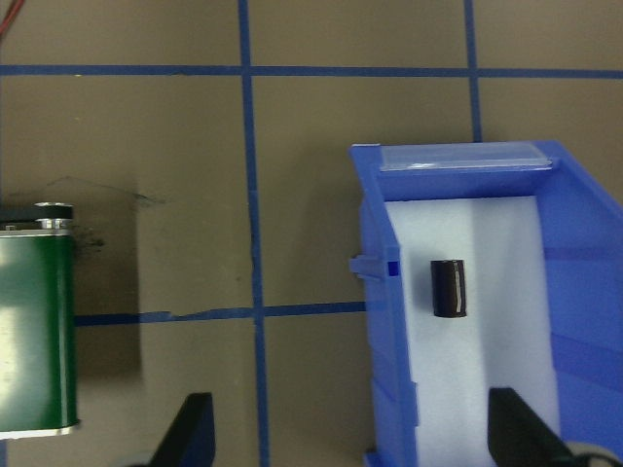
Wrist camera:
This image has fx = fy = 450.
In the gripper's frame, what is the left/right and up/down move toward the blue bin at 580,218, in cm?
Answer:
Right by 23.1 cm, up by 4.9 cm.
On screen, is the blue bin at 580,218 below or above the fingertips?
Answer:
Above.
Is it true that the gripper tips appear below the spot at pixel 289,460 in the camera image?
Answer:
No.
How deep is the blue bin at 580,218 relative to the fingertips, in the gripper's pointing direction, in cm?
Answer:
Approx. 25.4 cm.
